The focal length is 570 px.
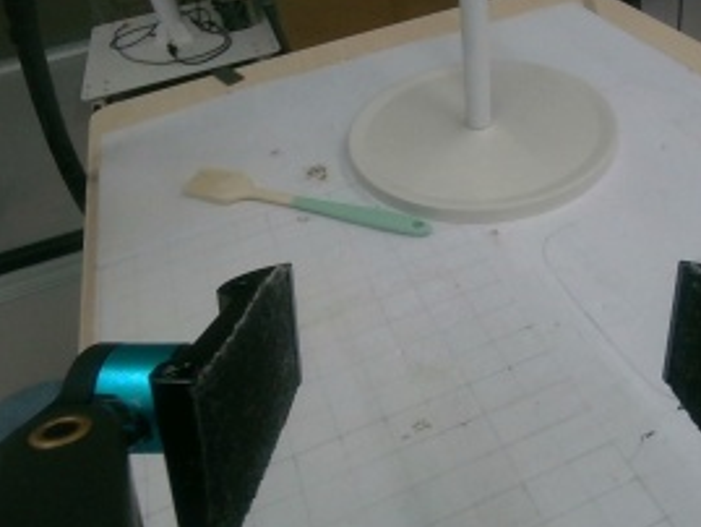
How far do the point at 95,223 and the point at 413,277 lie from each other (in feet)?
0.86

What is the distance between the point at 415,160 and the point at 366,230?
7.2 cm

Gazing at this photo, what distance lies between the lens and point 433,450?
10.50 inches

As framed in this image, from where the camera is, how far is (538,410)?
269 mm

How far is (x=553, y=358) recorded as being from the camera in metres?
0.29

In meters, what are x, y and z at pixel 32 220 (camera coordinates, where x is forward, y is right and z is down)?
(1.691, -0.870, -0.117)

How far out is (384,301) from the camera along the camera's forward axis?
0.34 metres

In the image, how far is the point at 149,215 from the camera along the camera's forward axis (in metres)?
0.46

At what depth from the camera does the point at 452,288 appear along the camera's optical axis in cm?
33.8

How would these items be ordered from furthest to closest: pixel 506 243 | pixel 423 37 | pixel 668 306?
pixel 423 37
pixel 506 243
pixel 668 306

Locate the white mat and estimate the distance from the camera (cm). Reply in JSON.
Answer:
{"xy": [499, 358], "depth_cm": 29.5}

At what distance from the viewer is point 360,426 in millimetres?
285

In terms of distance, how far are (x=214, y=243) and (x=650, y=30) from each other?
0.46 meters

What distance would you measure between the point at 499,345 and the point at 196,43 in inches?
84.46

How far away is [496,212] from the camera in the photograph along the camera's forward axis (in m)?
0.37

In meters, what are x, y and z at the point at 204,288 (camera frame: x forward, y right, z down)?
(0.383, -0.093, 0.016)

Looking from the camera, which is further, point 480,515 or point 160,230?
point 160,230

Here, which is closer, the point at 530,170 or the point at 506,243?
the point at 506,243
